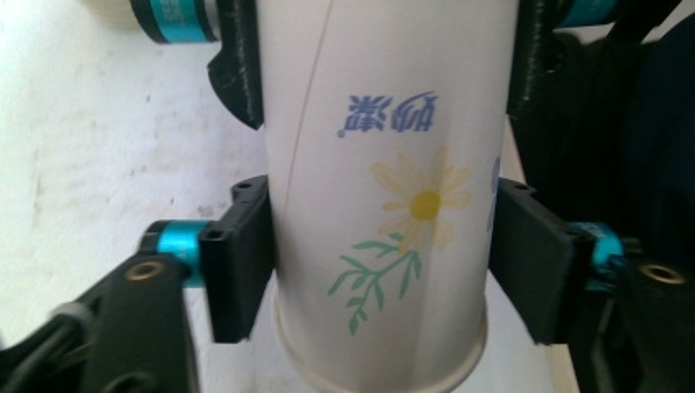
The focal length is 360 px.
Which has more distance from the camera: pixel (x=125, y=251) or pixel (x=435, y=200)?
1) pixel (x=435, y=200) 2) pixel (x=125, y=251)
2) pixel (x=125, y=251)
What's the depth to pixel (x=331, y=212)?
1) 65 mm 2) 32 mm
1) 65 mm
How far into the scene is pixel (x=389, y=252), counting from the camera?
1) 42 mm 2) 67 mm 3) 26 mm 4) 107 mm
2) 67 mm
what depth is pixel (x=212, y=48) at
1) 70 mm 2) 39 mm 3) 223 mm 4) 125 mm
3) 223 mm
